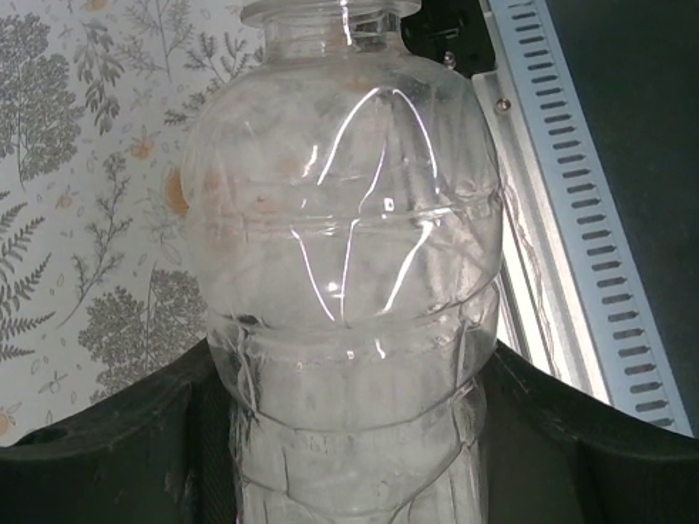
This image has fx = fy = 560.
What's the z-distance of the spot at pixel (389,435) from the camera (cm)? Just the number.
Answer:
9.0
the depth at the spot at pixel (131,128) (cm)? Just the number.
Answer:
41.6
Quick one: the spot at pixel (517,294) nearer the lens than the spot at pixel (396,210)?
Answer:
No.
